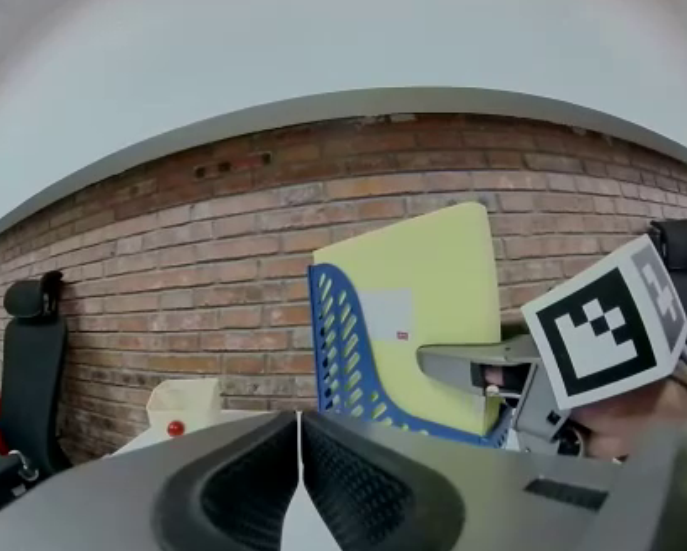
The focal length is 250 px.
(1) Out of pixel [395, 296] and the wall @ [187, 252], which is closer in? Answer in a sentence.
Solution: Measured from the camera, the closer of pixel [395, 296] and the wall @ [187, 252] is pixel [395, 296].
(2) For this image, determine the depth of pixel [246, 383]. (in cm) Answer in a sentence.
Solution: Pixel [246, 383] appears at a camera distance of 57.5 centimeters.
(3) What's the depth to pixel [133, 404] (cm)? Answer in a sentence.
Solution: The z-distance from the camera to pixel [133, 404] is 56.6 centimeters.
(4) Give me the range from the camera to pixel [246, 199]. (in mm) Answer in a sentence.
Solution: Pixel [246, 199] lies at roughly 596 millimeters from the camera.
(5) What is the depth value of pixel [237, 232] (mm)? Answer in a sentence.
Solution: The distance between the lens and pixel [237, 232] is 592 millimeters.
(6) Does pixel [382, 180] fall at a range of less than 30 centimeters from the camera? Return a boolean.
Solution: False
